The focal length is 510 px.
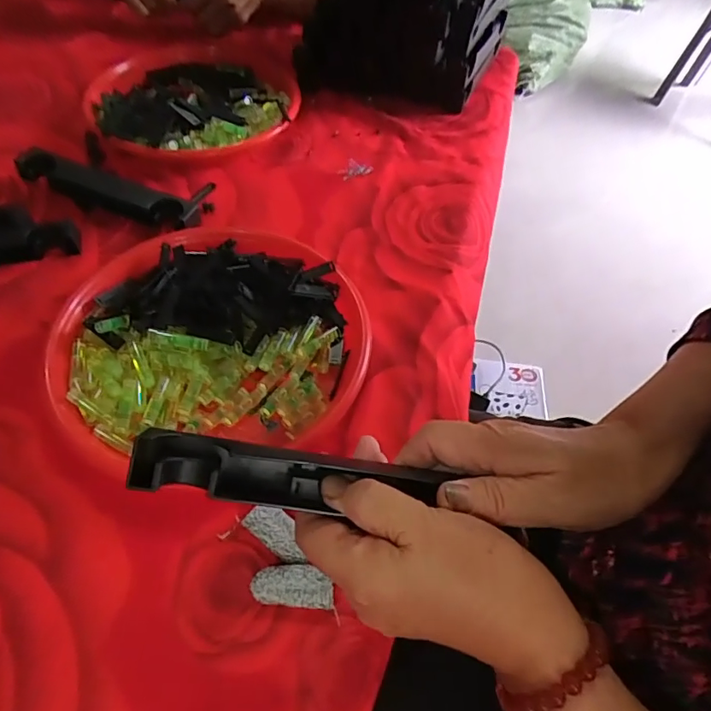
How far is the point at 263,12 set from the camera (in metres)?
0.74

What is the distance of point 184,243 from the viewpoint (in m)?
0.47

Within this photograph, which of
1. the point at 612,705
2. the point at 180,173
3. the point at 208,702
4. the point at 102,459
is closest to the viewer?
the point at 612,705

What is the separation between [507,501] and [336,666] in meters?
0.16

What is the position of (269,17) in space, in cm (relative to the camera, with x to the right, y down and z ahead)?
(-12.9, -50.8, 75.9)

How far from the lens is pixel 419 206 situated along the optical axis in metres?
0.57

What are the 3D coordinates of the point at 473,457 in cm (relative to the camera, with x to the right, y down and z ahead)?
(6.2, 5.4, 26.7)

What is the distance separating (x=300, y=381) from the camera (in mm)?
419

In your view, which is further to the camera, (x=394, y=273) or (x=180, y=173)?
(x=180, y=173)

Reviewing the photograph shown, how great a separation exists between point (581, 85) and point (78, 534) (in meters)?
2.65

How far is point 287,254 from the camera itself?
1.550 feet

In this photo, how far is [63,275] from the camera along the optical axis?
0.48 metres

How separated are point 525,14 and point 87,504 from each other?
7.550 feet

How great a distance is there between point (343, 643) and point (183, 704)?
99 mm

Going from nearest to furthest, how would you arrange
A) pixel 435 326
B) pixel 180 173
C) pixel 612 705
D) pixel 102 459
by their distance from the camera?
pixel 612 705, pixel 102 459, pixel 435 326, pixel 180 173

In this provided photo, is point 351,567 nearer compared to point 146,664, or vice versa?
point 351,567

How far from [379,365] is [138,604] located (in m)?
0.25

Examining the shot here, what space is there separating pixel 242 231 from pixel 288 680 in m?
0.37

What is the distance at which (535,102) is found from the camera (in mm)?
1971

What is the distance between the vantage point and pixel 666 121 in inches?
88.32

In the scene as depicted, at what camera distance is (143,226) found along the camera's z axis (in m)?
0.51

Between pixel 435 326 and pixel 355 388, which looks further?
pixel 435 326

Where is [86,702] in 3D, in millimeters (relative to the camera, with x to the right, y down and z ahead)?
(-156, 202, 296)
